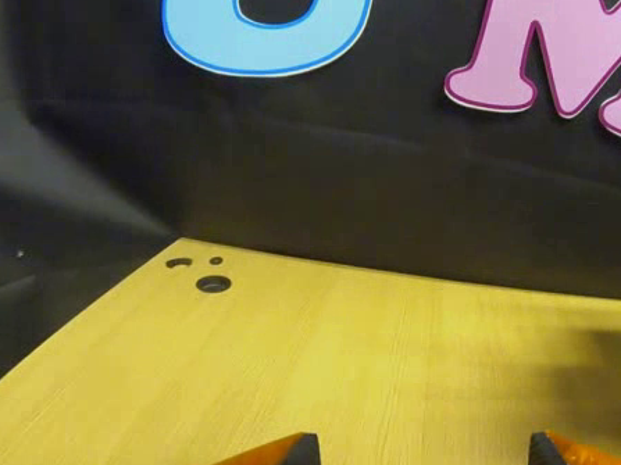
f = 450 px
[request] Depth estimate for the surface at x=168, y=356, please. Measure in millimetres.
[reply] around 500 mm
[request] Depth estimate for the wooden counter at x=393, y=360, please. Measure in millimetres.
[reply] around 508 mm
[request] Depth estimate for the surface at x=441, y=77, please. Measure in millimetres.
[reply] around 525 mm
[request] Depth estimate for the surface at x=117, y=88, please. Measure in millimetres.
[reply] around 625 mm
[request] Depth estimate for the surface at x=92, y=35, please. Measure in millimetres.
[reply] around 584 mm
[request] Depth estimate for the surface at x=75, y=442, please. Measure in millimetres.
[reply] around 347 mm
